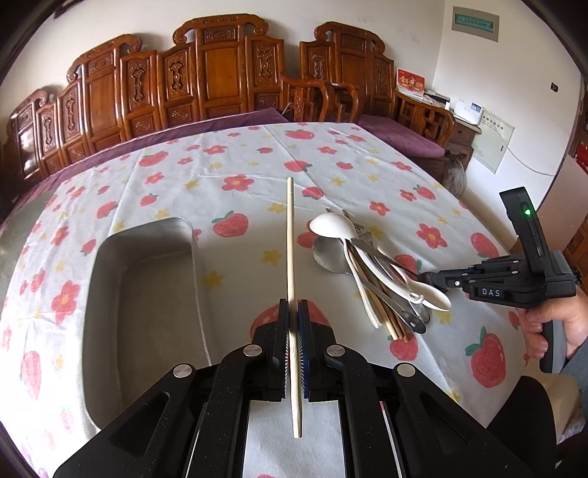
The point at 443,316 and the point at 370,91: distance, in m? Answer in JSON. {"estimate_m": 1.516}
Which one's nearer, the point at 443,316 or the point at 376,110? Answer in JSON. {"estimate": "point at 443,316"}
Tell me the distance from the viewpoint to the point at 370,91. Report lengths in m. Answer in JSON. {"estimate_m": 1.169}
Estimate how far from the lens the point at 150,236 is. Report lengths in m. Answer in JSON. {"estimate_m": 0.222}
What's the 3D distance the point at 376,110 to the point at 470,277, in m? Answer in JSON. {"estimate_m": 1.499}
